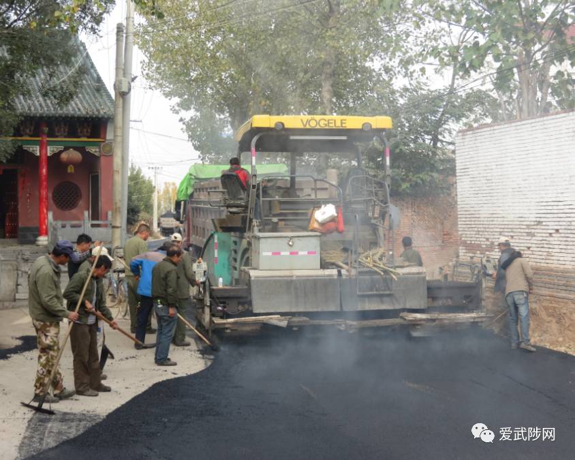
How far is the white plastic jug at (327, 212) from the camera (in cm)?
850.8
